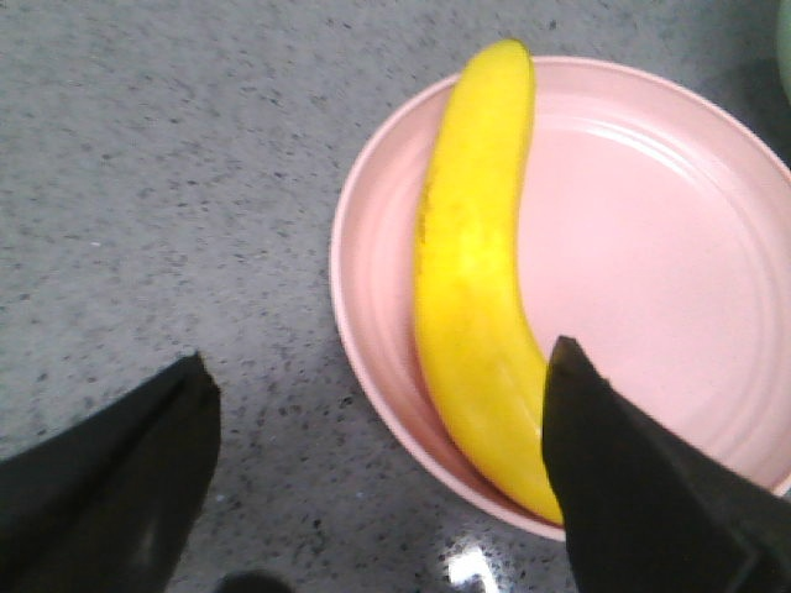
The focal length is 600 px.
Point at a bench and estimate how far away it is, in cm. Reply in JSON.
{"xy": [162, 184], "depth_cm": 26.0}
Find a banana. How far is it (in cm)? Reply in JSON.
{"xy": [476, 283], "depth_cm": 20.6}
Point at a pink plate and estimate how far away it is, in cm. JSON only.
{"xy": [644, 234], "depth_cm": 26.3}
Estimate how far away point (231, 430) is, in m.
0.220
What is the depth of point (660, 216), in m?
0.266
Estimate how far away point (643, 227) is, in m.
0.264
